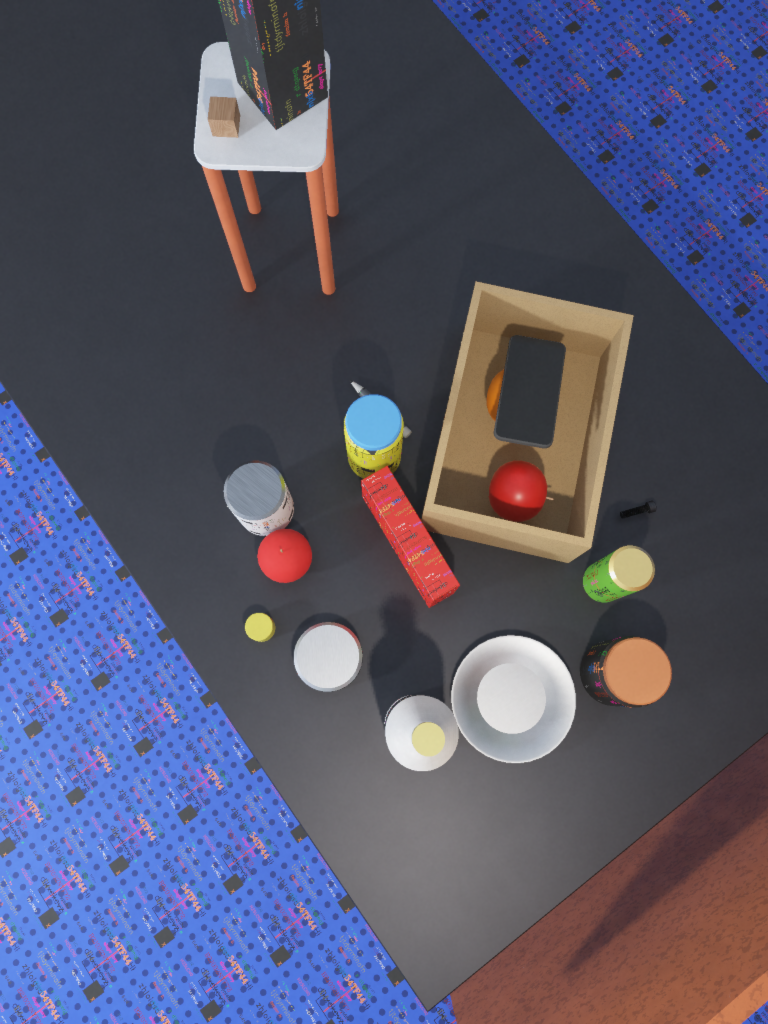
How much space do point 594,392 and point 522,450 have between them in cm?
12.7

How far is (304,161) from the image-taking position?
881 mm

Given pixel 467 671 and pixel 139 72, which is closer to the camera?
pixel 467 671

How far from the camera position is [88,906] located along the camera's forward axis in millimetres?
1593

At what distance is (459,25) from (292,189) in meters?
1.103

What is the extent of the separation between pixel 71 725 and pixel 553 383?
3.891ft

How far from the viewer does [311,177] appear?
90.6 cm

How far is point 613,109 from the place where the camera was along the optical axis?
1958 mm

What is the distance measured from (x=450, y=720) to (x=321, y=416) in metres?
0.467

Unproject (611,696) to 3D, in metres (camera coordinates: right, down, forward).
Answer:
(0.262, 0.212, 0.964)

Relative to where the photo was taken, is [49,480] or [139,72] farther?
[49,480]

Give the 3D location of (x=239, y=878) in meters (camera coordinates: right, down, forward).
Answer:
(-0.276, 0.701, 1.604)

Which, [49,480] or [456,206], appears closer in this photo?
[456,206]

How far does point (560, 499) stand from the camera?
1111 millimetres

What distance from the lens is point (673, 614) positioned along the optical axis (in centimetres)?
108.3

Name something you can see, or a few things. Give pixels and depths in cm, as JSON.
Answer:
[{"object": "plate", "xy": [513, 699], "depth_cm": 105.6}, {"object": "bottle", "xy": [421, 733], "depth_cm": 75.9}]

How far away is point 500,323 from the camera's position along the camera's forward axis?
3.684ft

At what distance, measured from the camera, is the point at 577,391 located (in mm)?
1143
